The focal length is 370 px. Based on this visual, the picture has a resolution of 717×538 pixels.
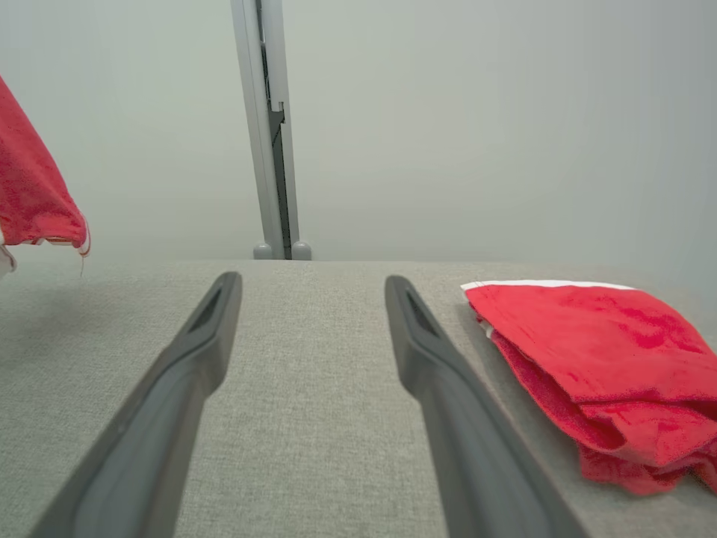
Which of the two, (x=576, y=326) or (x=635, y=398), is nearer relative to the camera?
(x=635, y=398)

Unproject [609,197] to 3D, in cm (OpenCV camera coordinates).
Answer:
(42.2, -12.1, 65.5)

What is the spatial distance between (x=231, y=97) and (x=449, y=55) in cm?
34.7

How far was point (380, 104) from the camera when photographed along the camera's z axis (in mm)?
587

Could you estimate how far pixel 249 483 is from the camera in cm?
18.7

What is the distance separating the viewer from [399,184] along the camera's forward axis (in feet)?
2.14

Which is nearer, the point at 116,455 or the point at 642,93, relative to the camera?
the point at 116,455

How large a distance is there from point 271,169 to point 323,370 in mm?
481

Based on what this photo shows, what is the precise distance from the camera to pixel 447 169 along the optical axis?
63.7 centimetres

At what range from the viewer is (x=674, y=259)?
707 mm

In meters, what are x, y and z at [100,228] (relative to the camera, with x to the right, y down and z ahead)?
(-0.524, -0.083, 0.684)

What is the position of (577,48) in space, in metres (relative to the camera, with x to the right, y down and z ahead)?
(0.316, -0.319, 0.546)

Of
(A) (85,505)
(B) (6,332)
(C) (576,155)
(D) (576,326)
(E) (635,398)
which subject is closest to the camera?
(A) (85,505)

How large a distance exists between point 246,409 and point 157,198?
0.58 metres

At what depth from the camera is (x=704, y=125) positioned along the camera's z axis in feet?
1.94

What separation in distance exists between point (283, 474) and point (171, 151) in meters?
0.61

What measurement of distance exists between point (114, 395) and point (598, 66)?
721 millimetres

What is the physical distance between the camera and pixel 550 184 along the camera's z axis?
646 mm

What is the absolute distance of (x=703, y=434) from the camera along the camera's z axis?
17.7 cm

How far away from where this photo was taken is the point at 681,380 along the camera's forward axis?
195 mm

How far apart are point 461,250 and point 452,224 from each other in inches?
2.29

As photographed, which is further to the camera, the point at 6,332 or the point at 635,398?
the point at 6,332

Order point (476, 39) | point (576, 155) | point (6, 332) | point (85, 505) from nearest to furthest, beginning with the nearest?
point (85, 505), point (6, 332), point (476, 39), point (576, 155)
